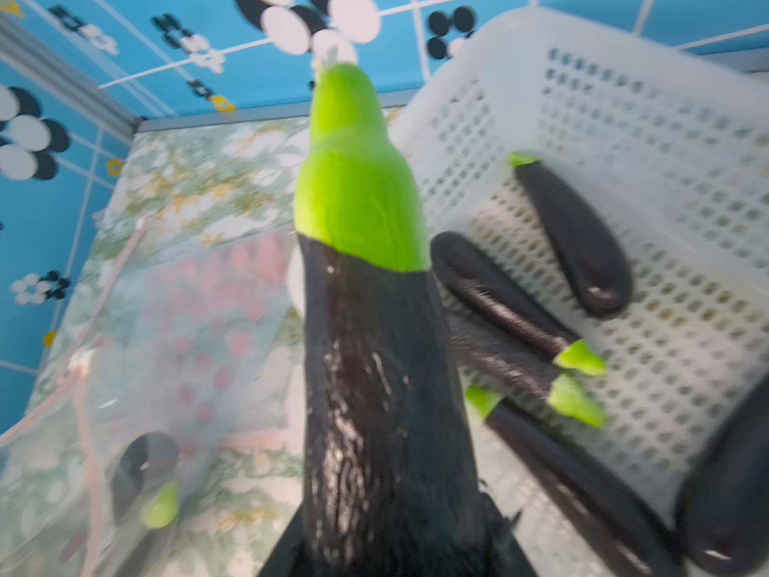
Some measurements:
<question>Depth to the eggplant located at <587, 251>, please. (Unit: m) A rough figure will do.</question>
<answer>0.26 meters.</answer>
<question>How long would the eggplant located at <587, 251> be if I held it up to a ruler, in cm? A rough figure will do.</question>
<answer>12 centimeters.</answer>
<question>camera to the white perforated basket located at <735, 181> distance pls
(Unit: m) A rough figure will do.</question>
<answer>0.22 meters.</answer>
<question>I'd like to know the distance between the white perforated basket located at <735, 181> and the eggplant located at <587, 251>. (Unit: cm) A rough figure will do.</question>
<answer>9 centimeters.</answer>
